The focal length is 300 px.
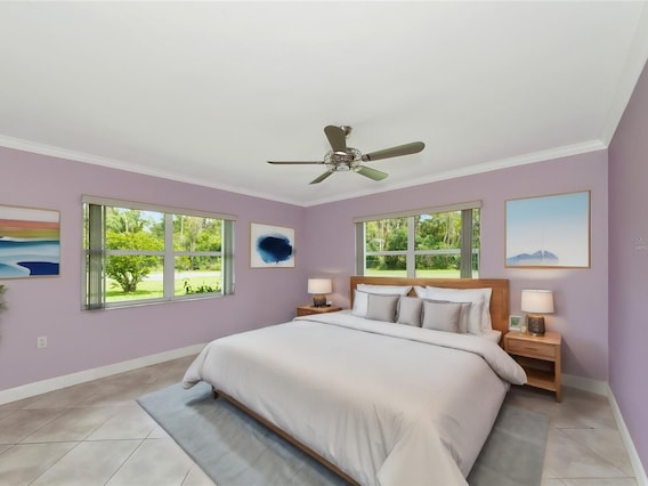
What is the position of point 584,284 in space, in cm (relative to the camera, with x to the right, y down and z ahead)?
(260, 42, 308)

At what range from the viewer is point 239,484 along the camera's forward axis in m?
1.76

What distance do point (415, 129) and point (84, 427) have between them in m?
3.71

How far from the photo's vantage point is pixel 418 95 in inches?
83.4

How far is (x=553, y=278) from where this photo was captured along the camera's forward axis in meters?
3.23

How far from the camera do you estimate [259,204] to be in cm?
498

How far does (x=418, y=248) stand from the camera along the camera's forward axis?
433cm

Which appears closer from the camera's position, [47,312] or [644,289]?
[644,289]

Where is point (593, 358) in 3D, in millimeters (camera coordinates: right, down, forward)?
(2645, 1139, 3028)

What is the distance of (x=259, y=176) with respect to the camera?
158 inches

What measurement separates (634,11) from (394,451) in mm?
2395

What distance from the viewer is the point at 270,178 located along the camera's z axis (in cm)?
410

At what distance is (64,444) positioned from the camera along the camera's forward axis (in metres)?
2.08

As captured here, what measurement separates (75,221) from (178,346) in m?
1.98

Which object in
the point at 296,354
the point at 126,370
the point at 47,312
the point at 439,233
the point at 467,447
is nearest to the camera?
the point at 467,447

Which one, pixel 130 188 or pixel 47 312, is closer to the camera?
pixel 47 312

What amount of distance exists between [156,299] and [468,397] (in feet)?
12.2

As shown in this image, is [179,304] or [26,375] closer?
[26,375]

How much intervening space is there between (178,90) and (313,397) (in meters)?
2.25

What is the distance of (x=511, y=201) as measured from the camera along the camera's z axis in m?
3.50

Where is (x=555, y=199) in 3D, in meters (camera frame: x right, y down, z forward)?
(2.44, -0.46, 3.24)

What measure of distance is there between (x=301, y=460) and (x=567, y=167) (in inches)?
146

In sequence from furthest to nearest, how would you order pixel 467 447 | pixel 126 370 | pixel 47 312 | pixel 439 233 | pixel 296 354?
pixel 439 233, pixel 126 370, pixel 47 312, pixel 296 354, pixel 467 447
